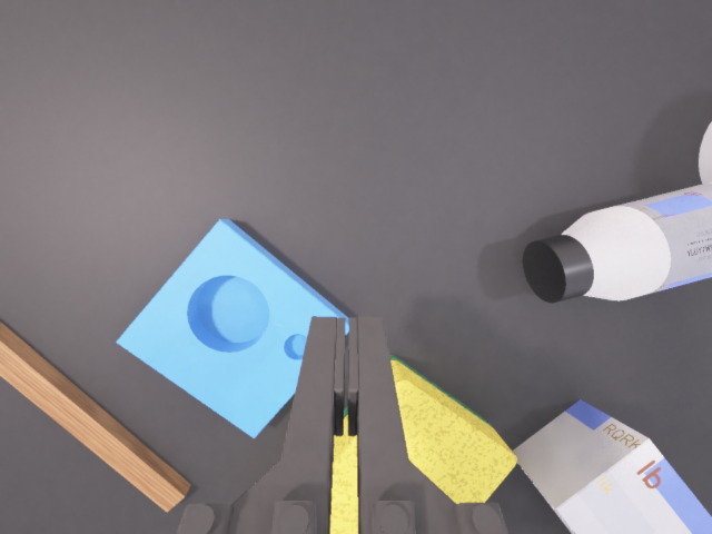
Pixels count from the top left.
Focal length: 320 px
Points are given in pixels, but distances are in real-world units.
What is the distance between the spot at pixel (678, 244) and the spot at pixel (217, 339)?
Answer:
20.8 cm.
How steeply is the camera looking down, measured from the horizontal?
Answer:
80 degrees.
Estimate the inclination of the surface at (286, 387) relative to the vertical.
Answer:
90 degrees.
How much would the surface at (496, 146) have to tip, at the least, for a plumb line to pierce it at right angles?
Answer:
0 degrees.
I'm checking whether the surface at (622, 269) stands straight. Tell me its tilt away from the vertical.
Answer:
66 degrees.
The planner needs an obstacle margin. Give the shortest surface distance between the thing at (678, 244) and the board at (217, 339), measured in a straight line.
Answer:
9.3 cm.
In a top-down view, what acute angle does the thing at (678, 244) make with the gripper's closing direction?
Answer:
14 degrees.
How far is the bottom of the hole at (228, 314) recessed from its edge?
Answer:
1.2 cm.
